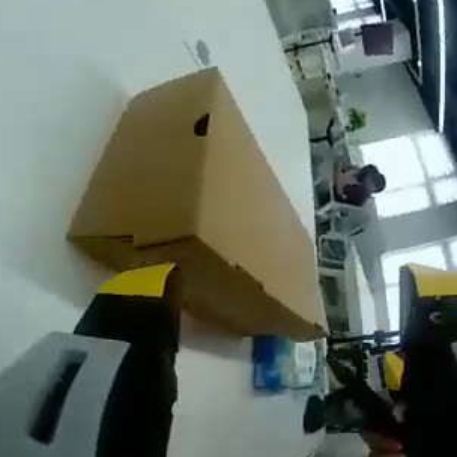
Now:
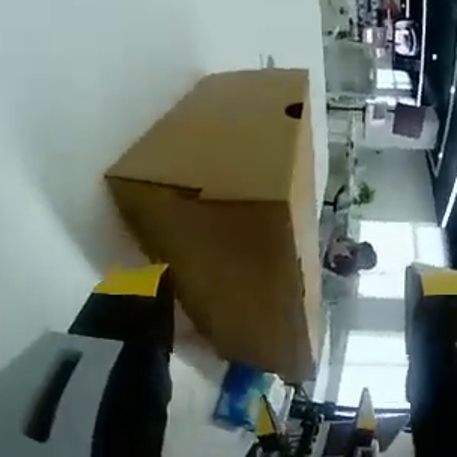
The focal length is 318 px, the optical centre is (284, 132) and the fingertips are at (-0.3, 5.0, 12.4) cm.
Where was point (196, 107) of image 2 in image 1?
[120, 147]
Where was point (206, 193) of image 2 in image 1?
[137, 239]
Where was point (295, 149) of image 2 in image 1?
[204, 171]
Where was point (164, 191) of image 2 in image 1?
[113, 240]
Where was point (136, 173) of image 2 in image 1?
[84, 231]
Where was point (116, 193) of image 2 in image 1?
[81, 245]
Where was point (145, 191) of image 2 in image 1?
[99, 241]
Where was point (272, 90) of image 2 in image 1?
[180, 108]
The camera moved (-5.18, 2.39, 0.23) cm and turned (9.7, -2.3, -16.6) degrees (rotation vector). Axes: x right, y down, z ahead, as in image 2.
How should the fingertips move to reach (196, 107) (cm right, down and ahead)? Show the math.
Same point in image 1: (120, 147)
Lens distortion: too large to triangulate
Depth ≈ 22.5 cm
Right of the camera ≈ -6.4 cm
Down from the camera ≈ -1.8 cm
From the fingertips = (right, down, depth) − fingertips = (-6.4, -1.8, 22.5) − (-0.3, 5.0, 12.4) = (-6.1, -6.8, 10.1) cm
Between the fingers? no
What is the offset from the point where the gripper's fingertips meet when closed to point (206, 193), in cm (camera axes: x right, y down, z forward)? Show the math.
Same point in image 1: (137, 239)
Lens distortion: too large to triangulate
Depth ≈ 14.4 cm
Right of the camera ≈ -3.6 cm
Down from the camera ≈ 2.9 cm
From the fingertips = (right, down, depth) − fingertips = (-3.6, 2.9, 14.4) − (-0.3, 5.0, 12.4) = (-3.3, -2.1, 2.0) cm
Between the fingers? no
